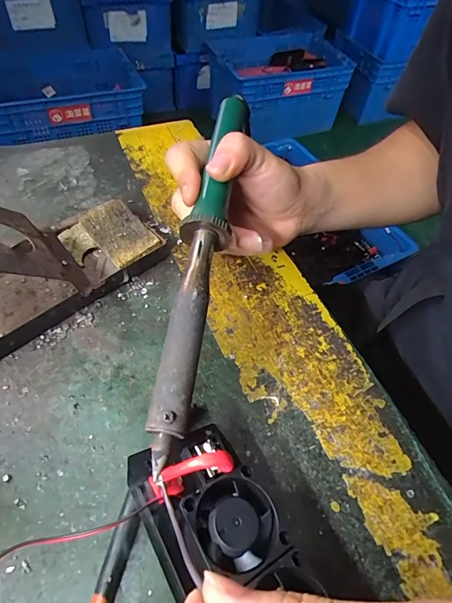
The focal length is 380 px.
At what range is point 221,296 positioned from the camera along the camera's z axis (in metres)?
0.29

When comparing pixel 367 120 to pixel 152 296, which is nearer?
pixel 152 296

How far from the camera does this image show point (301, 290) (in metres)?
0.30

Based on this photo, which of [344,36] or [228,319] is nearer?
[228,319]

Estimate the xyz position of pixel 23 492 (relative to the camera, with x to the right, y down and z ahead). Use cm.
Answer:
(-11.0, 10.3, 20.4)

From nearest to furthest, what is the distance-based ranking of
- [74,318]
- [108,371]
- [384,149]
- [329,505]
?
[329,505] → [108,371] → [74,318] → [384,149]

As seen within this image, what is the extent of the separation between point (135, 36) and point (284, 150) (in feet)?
2.71

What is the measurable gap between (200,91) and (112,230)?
1632mm

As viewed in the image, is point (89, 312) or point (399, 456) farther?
point (89, 312)

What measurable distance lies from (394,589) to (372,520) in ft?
0.10

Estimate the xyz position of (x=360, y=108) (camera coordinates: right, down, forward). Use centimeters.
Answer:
(66.4, -95.0, 184.8)

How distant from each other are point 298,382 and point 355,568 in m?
0.10

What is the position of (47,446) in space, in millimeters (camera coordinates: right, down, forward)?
(-104, 84, 218)

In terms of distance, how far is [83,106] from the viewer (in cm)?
128.5

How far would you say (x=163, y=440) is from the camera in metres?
0.18

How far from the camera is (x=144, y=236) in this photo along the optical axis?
0.30 m

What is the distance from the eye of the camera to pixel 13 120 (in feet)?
4.06

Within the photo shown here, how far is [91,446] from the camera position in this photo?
21.9 centimetres

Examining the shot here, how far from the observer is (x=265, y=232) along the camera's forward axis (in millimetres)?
307

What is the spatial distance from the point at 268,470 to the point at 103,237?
0.21 metres

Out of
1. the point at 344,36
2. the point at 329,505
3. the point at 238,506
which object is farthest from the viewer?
the point at 344,36

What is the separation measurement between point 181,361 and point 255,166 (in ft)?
0.48

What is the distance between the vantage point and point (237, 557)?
0.534 ft
